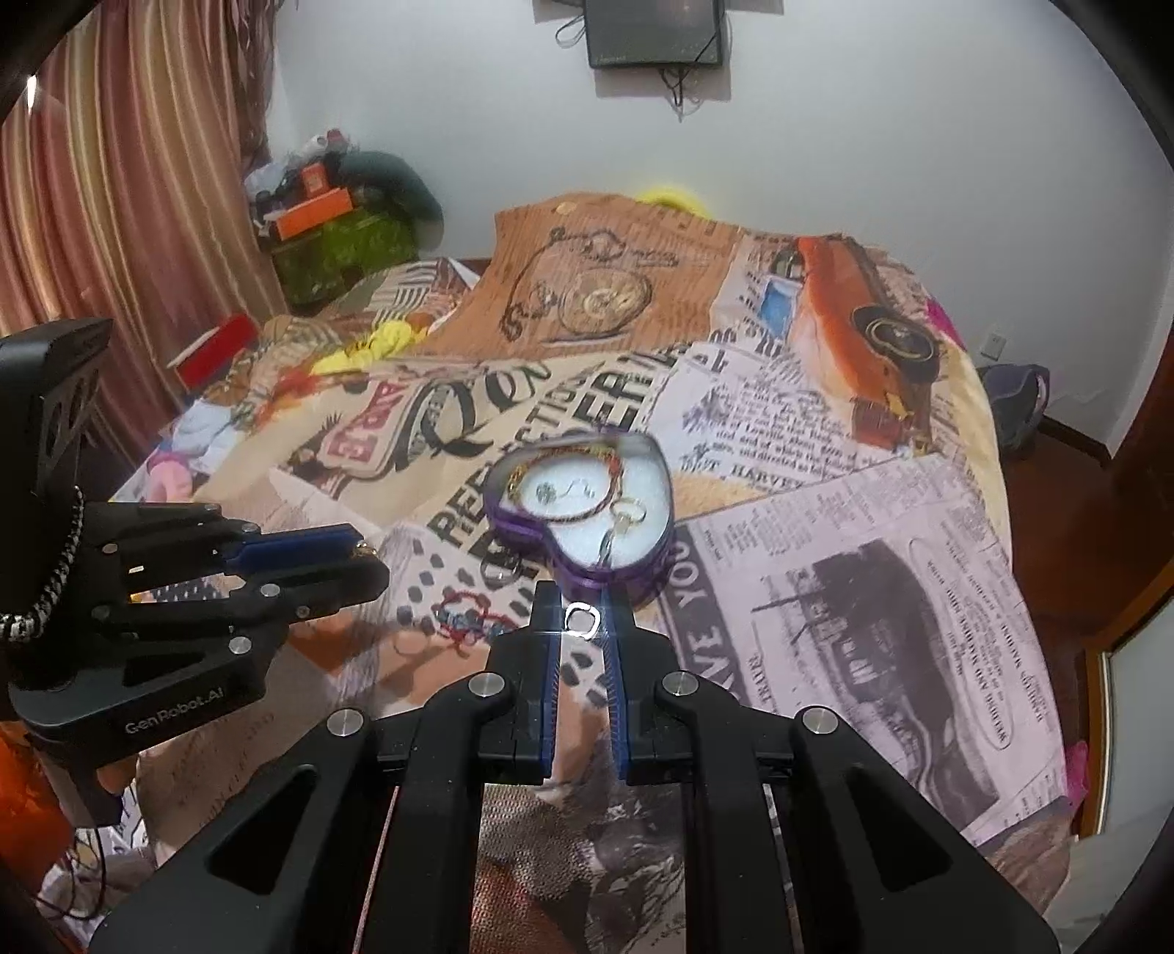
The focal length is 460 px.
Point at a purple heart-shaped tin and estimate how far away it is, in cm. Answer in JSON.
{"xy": [646, 567], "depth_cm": 20.0}
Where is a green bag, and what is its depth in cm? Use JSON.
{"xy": [345, 242], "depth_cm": 129.1}
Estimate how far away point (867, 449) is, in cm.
26.9
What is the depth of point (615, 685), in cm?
7.9
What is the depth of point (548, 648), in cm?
9.1
